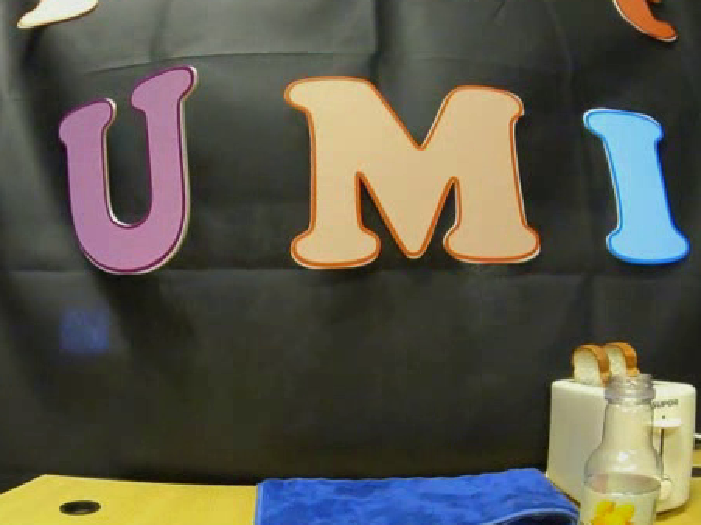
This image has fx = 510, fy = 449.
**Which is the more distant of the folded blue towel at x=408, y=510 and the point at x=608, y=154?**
point at x=608, y=154

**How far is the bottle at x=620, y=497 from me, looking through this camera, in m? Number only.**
0.271

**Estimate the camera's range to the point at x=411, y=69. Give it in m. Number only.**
0.747

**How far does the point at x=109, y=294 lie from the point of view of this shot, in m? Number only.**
0.675

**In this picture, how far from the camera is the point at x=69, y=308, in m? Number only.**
0.667

